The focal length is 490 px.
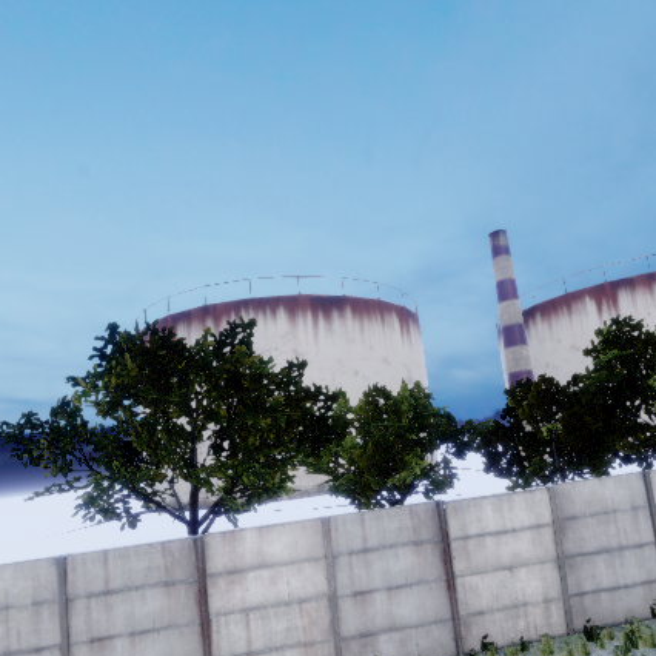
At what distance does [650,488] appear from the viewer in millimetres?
11831

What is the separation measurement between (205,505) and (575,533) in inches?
2741

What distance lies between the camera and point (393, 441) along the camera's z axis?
51.8 feet

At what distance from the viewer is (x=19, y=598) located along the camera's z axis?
36.4 ft

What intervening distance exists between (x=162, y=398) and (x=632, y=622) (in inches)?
513

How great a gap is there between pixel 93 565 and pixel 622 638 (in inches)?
486

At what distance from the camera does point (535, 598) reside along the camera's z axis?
36.4 ft

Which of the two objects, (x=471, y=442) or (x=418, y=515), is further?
(x=471, y=442)

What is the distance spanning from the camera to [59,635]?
35.8 ft

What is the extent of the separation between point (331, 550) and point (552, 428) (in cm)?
1151

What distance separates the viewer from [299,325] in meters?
77.6

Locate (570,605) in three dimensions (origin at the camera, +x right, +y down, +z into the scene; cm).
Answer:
(611, 706, 1100)

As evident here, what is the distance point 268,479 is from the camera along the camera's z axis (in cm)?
1395

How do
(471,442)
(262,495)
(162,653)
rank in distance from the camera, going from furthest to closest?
1. (471,442)
2. (262,495)
3. (162,653)

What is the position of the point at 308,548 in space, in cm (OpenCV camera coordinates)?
(-42, 539, 1147)

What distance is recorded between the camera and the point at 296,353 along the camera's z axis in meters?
76.4

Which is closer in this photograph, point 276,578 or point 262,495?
point 276,578

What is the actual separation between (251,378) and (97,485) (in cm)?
449

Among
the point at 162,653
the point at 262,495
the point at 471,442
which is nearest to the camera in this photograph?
the point at 162,653

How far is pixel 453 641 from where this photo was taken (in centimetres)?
1089

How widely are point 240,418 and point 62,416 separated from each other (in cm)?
430

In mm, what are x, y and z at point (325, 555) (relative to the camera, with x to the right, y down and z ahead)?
(-15, 5555, 11439)

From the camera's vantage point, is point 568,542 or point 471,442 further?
point 471,442
